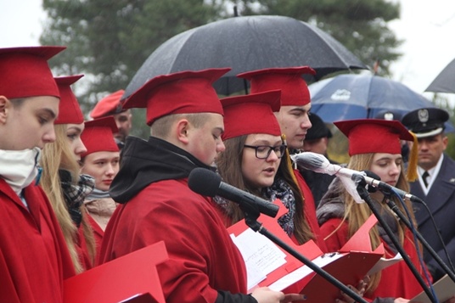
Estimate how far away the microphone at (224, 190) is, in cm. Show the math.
Edges: (188, 176), (278, 209)
Real size parallel to the image plane ≈ 36.7 cm
Size in the image = √((278 − 188)² + (209 − 176)²) = 96 px
Focal length ≈ 1890 px
Depth = focal length × real size ÷ size in the image = 1890 × 36.7 ÷ 96 = 722.5 cm
